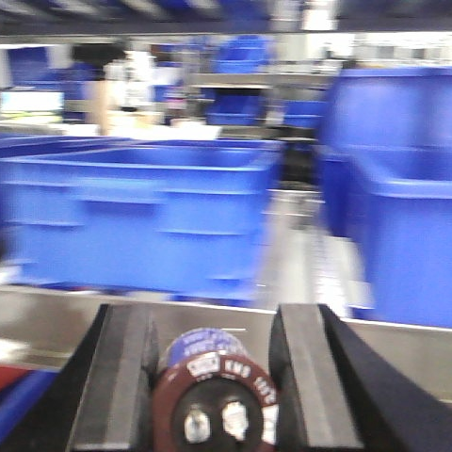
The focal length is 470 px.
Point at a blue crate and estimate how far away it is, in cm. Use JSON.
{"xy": [161, 217], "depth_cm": 54.9}
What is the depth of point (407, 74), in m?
0.933
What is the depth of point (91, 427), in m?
0.076
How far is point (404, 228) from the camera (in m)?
0.495
